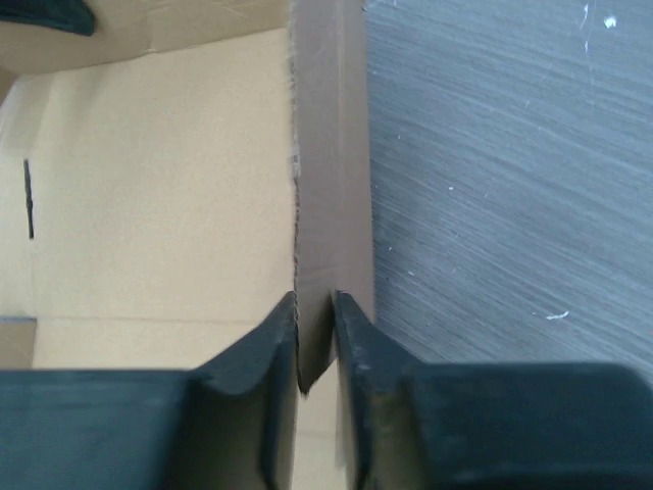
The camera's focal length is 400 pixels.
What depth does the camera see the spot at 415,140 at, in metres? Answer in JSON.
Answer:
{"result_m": 0.285}
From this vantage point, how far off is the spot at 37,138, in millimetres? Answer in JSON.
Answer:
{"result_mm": 303}
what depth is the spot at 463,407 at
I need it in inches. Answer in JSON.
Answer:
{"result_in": 1.3}
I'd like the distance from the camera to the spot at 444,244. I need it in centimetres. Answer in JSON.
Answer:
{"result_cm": 26.1}
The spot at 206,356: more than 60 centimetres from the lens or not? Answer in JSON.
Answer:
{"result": false}
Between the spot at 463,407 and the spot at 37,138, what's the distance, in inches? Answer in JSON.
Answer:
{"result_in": 14.5}
